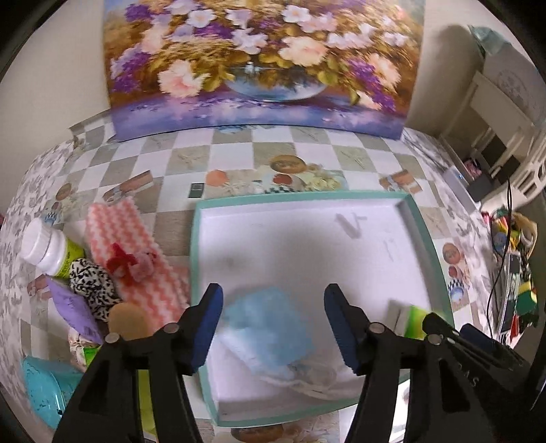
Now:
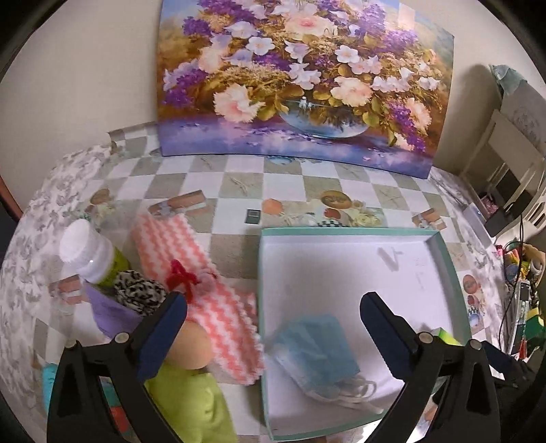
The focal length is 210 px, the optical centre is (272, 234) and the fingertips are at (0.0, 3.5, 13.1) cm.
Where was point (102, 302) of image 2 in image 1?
[57, 292]
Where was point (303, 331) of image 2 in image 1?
[248, 307]
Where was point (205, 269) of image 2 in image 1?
[146, 249]
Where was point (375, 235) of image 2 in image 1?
[332, 200]
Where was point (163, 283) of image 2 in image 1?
[106, 267]
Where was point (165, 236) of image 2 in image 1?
[113, 220]
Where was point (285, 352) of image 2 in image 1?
[230, 330]
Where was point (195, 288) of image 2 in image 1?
[132, 269]
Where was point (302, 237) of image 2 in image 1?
[245, 206]
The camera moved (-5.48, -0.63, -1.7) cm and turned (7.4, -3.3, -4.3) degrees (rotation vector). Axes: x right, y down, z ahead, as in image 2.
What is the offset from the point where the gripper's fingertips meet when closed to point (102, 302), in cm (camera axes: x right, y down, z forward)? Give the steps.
Match in image 1: (57, 292)
Lens distortion: too large to triangulate
Depth by eye: about 14.2 cm
Right of the camera: about -16.1 cm
Down from the camera: about 6.5 cm
Offset = (right, down, depth) - fingertips = (-16.1, 6.5, 14.2) - (0.0, 3.5, 13.1) = (-16.1, 3.0, 1.1) cm
Between the fingers? no
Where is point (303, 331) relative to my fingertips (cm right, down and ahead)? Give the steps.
Match in image 1: (248, 307)
Lens distortion: too large to triangulate
Depth by eye: about 19.1 cm
Right of the camera: about 3.1 cm
Down from the camera: about 9.7 cm
Offset = (right, down, depth) - fingertips = (3.1, 9.7, 19.1) - (0.0, 3.5, 13.1) = (3.1, 6.2, 6.0) cm
Between the fingers? no
